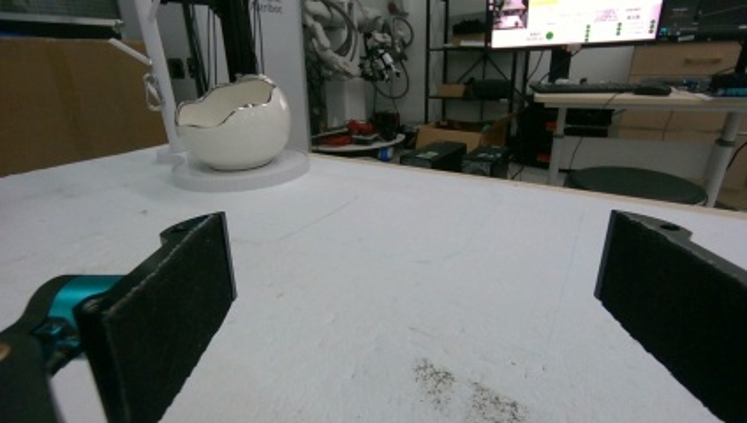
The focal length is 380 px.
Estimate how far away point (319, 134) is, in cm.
275.9
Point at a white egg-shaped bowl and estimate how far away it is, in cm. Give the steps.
Pixel: (235, 122)
Endpoints: (183, 144), (288, 109)
Apparent size = √((288 − 183)² + (144 − 109)²) = 111 px
Physical size ≈ 12.3 cm
Distance from the camera = focal length × physical size / apparent size = 380 × 12.3 / 111 = 42.1 cm
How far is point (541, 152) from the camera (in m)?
2.57
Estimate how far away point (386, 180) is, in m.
0.44
